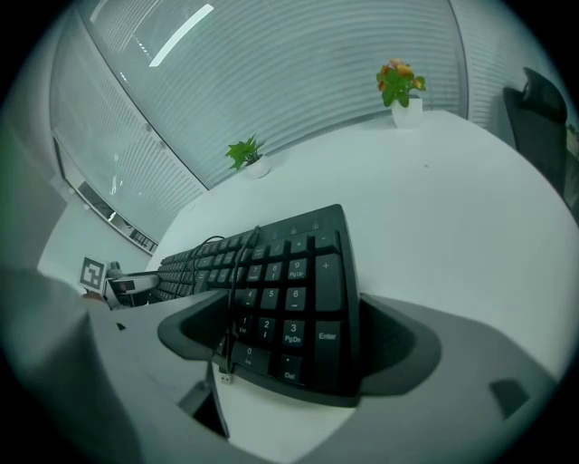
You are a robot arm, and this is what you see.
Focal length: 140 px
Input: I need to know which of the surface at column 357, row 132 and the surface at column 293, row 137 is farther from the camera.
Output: surface at column 293, row 137
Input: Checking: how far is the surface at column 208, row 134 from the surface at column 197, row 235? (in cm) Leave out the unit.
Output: 34.7
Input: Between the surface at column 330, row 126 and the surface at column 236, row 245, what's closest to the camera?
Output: surface at column 236, row 245
